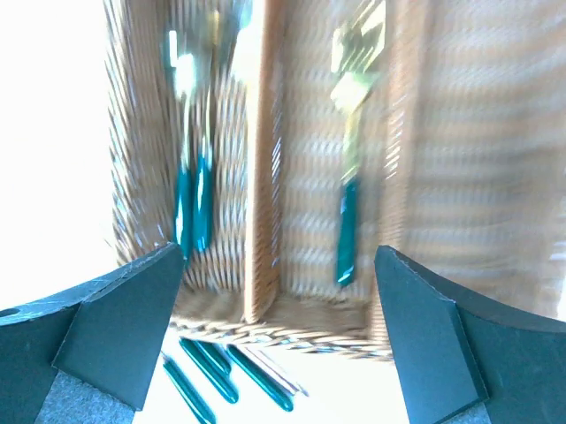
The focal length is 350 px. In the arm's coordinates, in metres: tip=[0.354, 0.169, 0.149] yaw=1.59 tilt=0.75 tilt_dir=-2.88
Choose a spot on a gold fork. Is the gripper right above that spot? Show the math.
Gold fork: at (358, 41)
Spot straight below the gripper: (320, 208)
Error right in the picture ≈ 0.026 m
Error up in the picture ≈ 0.124 m
Picture right, in the arm's axes = (cos(yaw), sin(yaw)) = (cos(1.59), sin(1.59)) = (-0.019, 1.000)
Picture up, in the arm's axes = (-sin(yaw), cos(yaw)) = (-1.000, -0.019)
Move = error right × picture right + error up × picture up = 0.026 × (-0.019, 1.000) + 0.124 × (-1.000, -0.019) = (-0.124, 0.024) m
Goal = tip + move = (0.354, 0.169) + (-0.124, 0.024) = (0.230, 0.193) m
Distance to move = √((-0.124)² + 0.024²) = 0.126 m
Lined up (within 0.02 m)? 0.126 ≥ 0.02, so no
